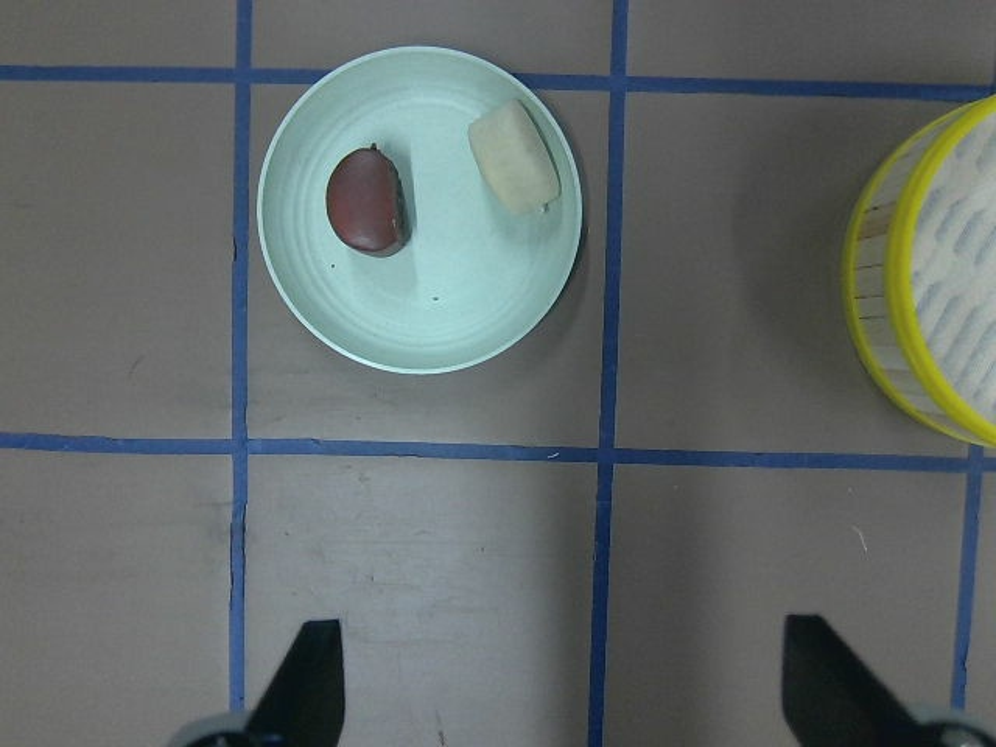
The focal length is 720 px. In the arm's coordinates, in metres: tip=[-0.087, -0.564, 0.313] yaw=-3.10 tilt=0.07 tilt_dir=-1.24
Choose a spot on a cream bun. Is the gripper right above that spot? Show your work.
Cream bun: pixel (515, 156)
Spot straight below the gripper: (531, 444)
Offset right in the picture ≈ -0.009 m
Offset up in the picture ≈ 0.178 m
Picture right, in the arm's axes = (cos(yaw), sin(yaw)) = (cos(-3.10), sin(-3.10)) = (-0.999, -0.042)
Picture up, in the arm's axes = (-sin(yaw), cos(yaw)) = (0.042, -0.999)
Move = offset right * picture right + offset up * picture up = -0.009 * (-0.999, -0.042) + 0.178 * (0.042, -0.999) = (0.016, -0.177) m
Goal = tip + move = (-0.087, -0.564) + (0.016, -0.177) = (-0.071, -0.741) m
Distance to move = sqrt(0.016^2 + (-0.177)^2) = 0.178 m
Lined up (within 0.02 m)? 0.178 >= 0.02, so no
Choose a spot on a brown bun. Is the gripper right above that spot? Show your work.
Brown bun: pixel (368, 201)
Spot straight below the gripper: (531, 444)
Offset right in the picture ≈ -0.096 m
Offset up in the picture ≈ 0.151 m
Picture right, in the arm's axes = (cos(yaw), sin(yaw)) = (cos(-3.10), sin(-3.10)) = (-0.999, -0.042)
Picture up, in the arm's axes = (-sin(yaw), cos(yaw)) = (0.042, -0.999)
Move = offset right * picture right + offset up * picture up = -0.096 * (-0.999, -0.042) + 0.151 * (0.042, -0.999) = (0.102, -0.147) m
Goal = tip + move = (-0.087, -0.564) + (0.102, -0.147) = (0.015, -0.711) m
Distance to move = sqrt(0.102^2 + (-0.147)^2) = 0.179 m
Lined up (within 0.02 m)? 0.179 >= 0.02, so no
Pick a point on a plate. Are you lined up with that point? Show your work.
Plate: pixel (450, 336)
Spot straight below the gripper: (531, 444)
Offset right in the picture ≈ -0.052 m
Offset up in the picture ≈ 0.071 m
Picture right, in the arm's axes = (cos(yaw), sin(yaw)) = (cos(-3.10), sin(-3.10)) = (-0.999, -0.042)
Picture up, in the arm's axes = (-sin(yaw), cos(yaw)) = (0.042, -0.999)
Move = offset right * picture right + offset up * picture up = -0.052 * (-0.999, -0.042) + 0.071 * (0.042, -0.999) = (0.055, -0.069) m
Goal = tip + move = (-0.087, -0.564) + (0.055, -0.069) = (-0.032, -0.633) m
Distance to move = sqrt(0.055^2 + (-0.069)^2) = 0.088 m
Lined up (within 0.02 m)? 0.088 >= 0.02, so no
